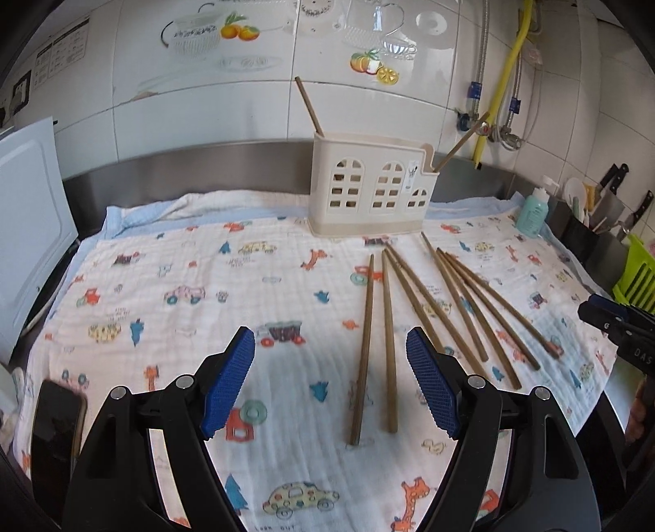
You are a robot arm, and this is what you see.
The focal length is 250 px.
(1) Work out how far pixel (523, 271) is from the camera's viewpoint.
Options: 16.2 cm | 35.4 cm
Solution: 35.4 cm
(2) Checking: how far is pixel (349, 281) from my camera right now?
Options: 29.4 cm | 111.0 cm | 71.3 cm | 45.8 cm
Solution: 29.4 cm
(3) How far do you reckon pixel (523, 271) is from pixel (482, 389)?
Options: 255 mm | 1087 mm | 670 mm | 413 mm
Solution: 413 mm
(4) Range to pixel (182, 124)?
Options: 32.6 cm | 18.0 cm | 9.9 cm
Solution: 32.6 cm
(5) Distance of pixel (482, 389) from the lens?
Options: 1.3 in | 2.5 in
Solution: 2.5 in
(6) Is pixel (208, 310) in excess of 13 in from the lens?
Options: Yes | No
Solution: No
